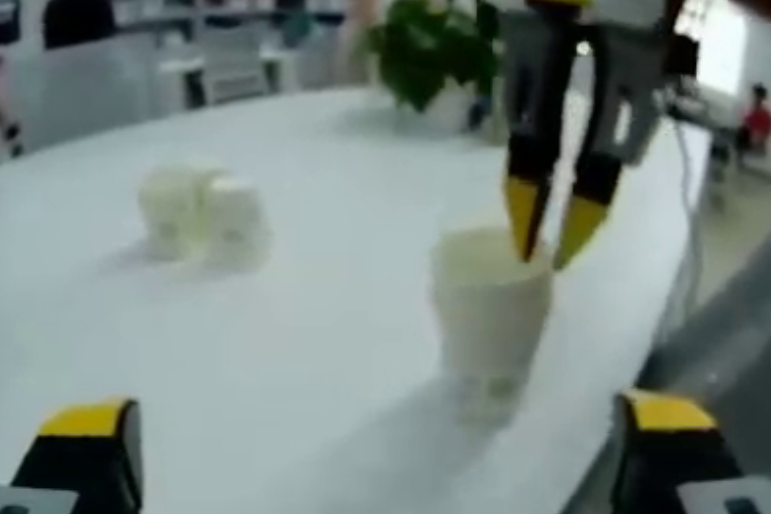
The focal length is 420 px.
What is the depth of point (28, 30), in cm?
319.7
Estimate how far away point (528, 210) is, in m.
0.197
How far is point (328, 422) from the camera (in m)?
0.249
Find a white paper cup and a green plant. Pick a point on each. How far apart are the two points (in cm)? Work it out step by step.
White paper cup: pixel (234, 208), depth ~ 38.2 cm
Green plant: pixel (426, 46), depth ~ 73.6 cm
Difference in the image plane ~ 40.4 cm
Depth difference = 73.6 - 38.2 = 35.4 cm
Straight-line distance = sqrt(difference in the image plane**2 + depth difference**2) = sqrt(40.4**2 + 35.4**2) = 53.7 cm
